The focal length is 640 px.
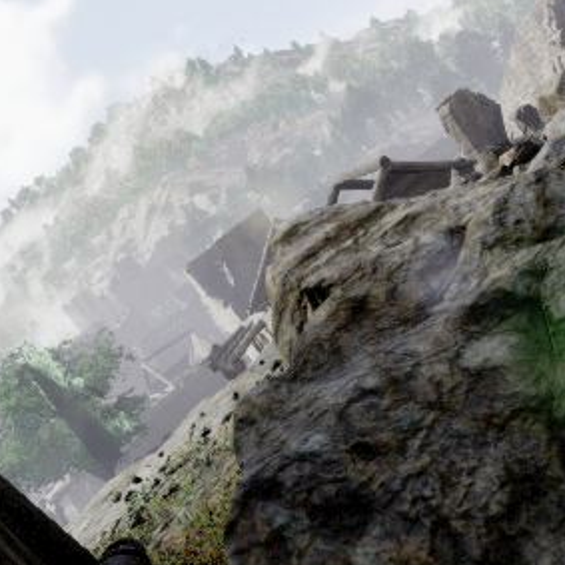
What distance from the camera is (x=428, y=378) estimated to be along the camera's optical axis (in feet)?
8.05

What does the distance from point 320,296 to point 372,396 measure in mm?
1181

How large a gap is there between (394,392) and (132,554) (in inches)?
85.4

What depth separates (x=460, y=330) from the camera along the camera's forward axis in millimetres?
2709

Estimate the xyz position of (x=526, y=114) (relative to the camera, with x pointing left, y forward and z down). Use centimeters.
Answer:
(-1180, 2922, -810)

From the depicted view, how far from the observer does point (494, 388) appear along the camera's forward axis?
2.35 m

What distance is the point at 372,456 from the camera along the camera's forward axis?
7.20 ft

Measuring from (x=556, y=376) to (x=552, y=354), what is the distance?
110 mm

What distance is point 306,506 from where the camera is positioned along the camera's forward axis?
6.86 ft

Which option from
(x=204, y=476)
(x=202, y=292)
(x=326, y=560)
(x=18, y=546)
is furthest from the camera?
(x=202, y=292)

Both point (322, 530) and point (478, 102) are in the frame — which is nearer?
point (322, 530)

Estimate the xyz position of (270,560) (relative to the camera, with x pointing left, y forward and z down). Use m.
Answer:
(0.02, 1.99, 0.82)

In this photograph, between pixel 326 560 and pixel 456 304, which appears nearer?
pixel 326 560

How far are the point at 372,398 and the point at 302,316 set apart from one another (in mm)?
1746

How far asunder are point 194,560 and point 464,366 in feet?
8.36

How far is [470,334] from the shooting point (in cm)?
266

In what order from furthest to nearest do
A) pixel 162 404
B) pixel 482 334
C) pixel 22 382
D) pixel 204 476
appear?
1. pixel 162 404
2. pixel 22 382
3. pixel 204 476
4. pixel 482 334

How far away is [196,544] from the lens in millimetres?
4679

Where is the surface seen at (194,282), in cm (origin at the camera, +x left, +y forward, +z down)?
(612, 4741, -15)

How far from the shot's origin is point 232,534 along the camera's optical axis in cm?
211

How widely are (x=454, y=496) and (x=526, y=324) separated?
2.99 ft

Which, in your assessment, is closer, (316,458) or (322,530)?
(322,530)

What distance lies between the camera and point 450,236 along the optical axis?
358 cm
